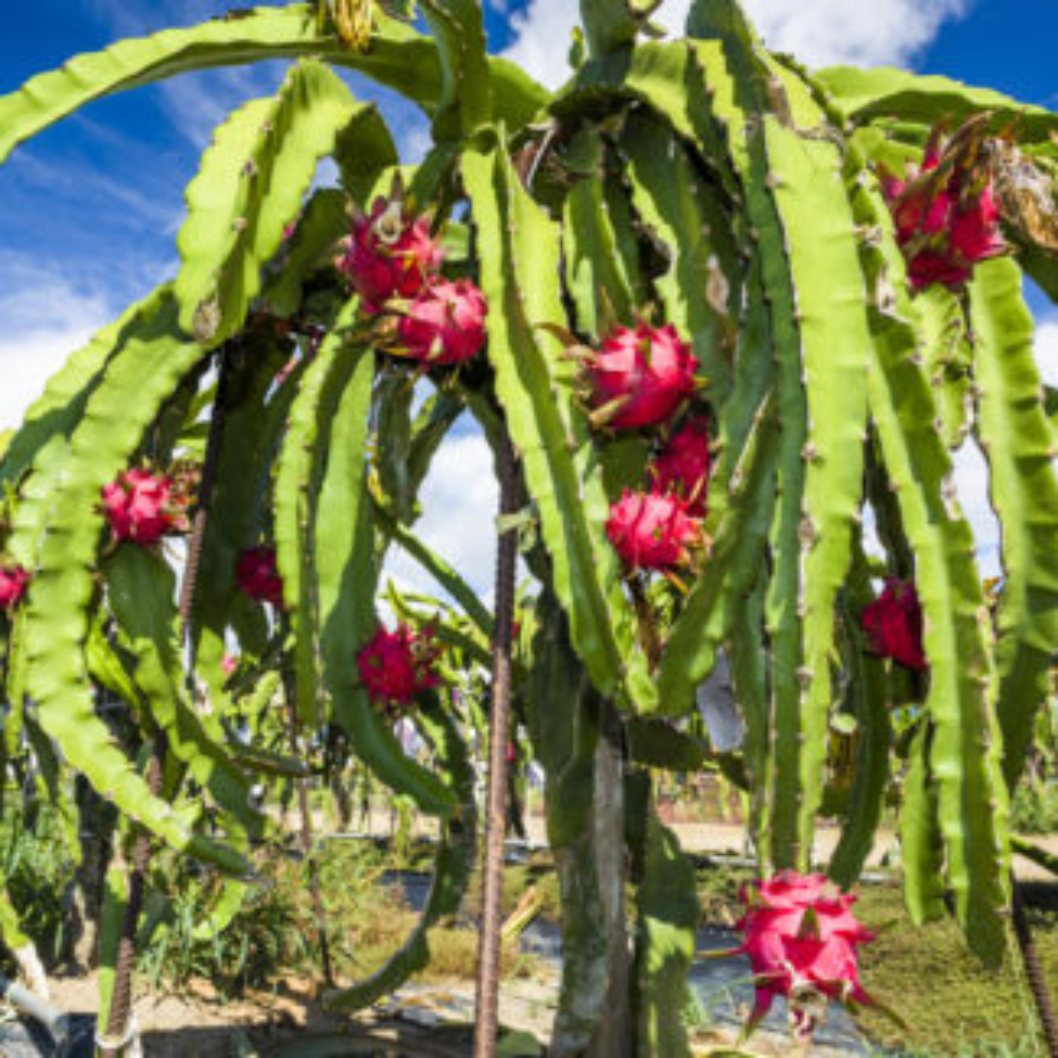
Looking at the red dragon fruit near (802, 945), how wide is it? 101 mm
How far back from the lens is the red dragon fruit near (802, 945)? 868 mm
